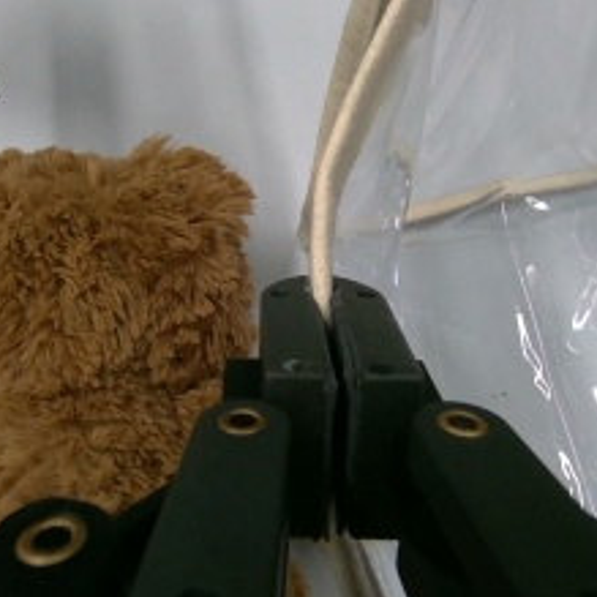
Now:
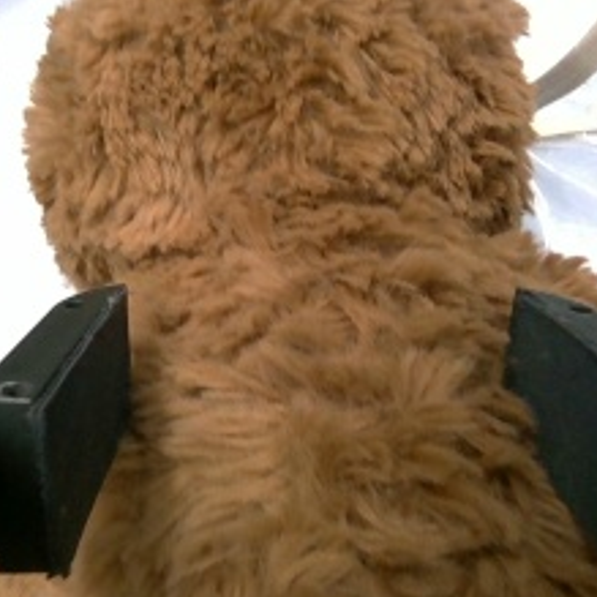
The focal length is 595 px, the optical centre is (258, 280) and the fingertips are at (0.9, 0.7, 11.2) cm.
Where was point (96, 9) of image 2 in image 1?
out of view
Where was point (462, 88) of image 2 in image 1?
[158, 302]
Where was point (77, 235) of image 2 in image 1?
out of view
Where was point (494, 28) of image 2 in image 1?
[188, 245]
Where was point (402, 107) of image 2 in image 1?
[107, 331]
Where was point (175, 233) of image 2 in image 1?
out of view
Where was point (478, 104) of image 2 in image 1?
[177, 305]
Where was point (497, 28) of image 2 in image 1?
[197, 242]
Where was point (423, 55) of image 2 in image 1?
[119, 296]
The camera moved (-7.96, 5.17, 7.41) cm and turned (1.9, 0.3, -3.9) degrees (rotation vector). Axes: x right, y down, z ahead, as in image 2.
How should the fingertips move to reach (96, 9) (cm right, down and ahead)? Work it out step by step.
In image 1: out of view, so can't triangulate
Depth by eye ~ 12.8 cm
Right of the camera = (x - centre x) * depth / focal length = (96 - 258) * 12.8 / 595 = -3.5 cm
Down from the camera = (y - centre y) * depth / focal length = (9 - 280) * 12.8 / 595 = -5.8 cm
Offset = (right, down, depth) - fingertips = (-3.5, -5.8, 12.8) - (0.9, 0.7, 11.2) = (-4.4, -6.5, 1.6) cm
Is that point where the fingertips would close? no
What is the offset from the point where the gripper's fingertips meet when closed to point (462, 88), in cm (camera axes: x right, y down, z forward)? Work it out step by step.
In image 1: (158, 302)
Lens distortion: small
With the camera's turn undone = (158, 302) rotated by (-1.9, -0.3, 3.9) degrees = (153, 315)
Parallax in x = 153 - 462 = -309 px
Pixels from centre = 153 - 258 = -105 px
Depth = (focal length * move right - pixels from centre * move ahead) / parallax = (595 * (-7.96) - (-105) * 7.41) / (-309) = (-4736.2 - (-778.05)) / (-309) = -3958.15 / (-309) = 12.8 cm
Right of the camera = (x - centre x) * depth / focal length = (462 - 258) * 12.8 / 595 = 4.4 cm
Down from the camera = (y - centre y) * depth / focal length = (88 - 280) * 12.8 / 595 = -4.1 cm
Offset = (right, down, depth) - fingertips = (4.4, -4.1, 12.8) - (0.9, 0.7, 11.2) = (3.5, -4.8, 1.6) cm
Is that point where the fingertips would close? no
